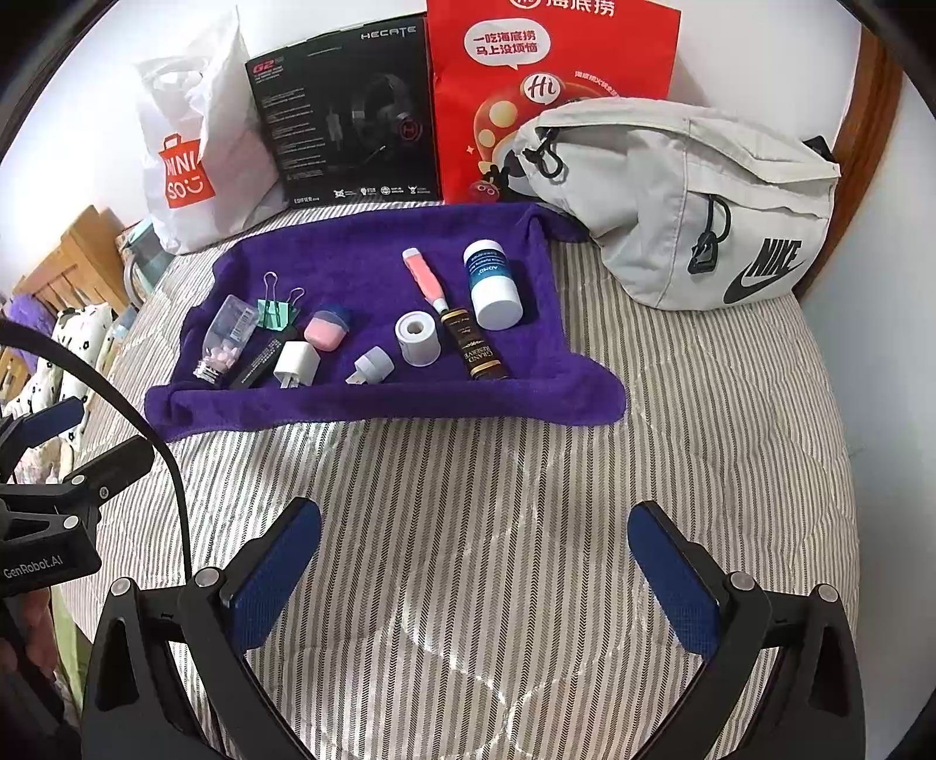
<question>Looking at the gripper camera image, is the white tape roll @ (416, 338) narrower than 0.04 meters?</question>
<answer>yes</answer>
<question>Compared to the flat black stick @ (257, 363), does the dark tube lettered GRAND RESERVE @ (477, 351) lie to the left or the right in this wrist-camera image?</question>
<answer>right</answer>
<question>To bring the white charger plug @ (296, 363) to the dark tube lettered GRAND RESERVE @ (477, 351), should the robot move it toward the left or the right side of the image?</question>
<answer>right</answer>
<question>Find the blue label @ (492, 283) in the image. Is the white charger plug @ (296, 363) to the right or left of it?</question>
<answer>left</answer>
<question>Compared to the mint binder clip @ (275, 313), does the white tape roll @ (416, 338) lie to the left or the right in this wrist-camera image?</question>
<answer>right</answer>
<question>Please state how far the purple towel @ (362, 258) has to travel left/right, up/down and forward/back, in directions relative to the camera, to get to the flat black stick @ (257, 363).</question>
<answer>left 0.072 meters, down 0.111 meters, back 0.067 meters</answer>
<question>Which 3D move takes the small grey adapter @ (371, 366) to the dark tube lettered GRAND RESERVE @ (477, 351), stated as camera left/right, up/down and forward/back distances?</question>
<answer>right 0.076 meters, up 0.012 meters, forward 0.012 meters</answer>
